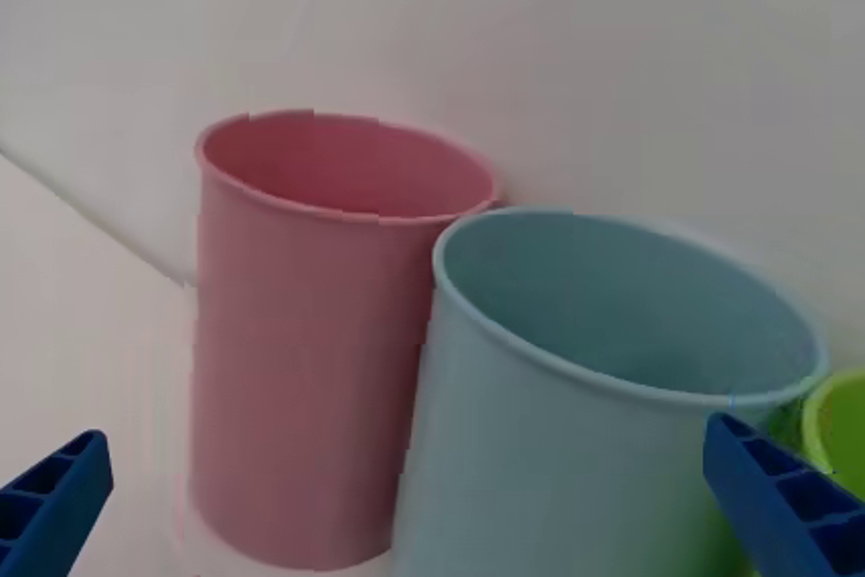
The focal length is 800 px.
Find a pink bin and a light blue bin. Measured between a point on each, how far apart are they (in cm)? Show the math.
Pink bin: at (321, 337), depth ≈ 38.8 cm
Light blue bin: at (584, 499), depth ≈ 28.9 cm
Difference in the image plane ≈ 11.5 cm
Depth difference = 38.8 − 28.9 = 9.9 cm
Total distance = √(difference in the image plane² + depth difference²) = √(11.5² + 9.9²) = 15.2 cm
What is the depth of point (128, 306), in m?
0.682
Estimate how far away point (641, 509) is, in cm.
28.6
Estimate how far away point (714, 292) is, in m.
0.380
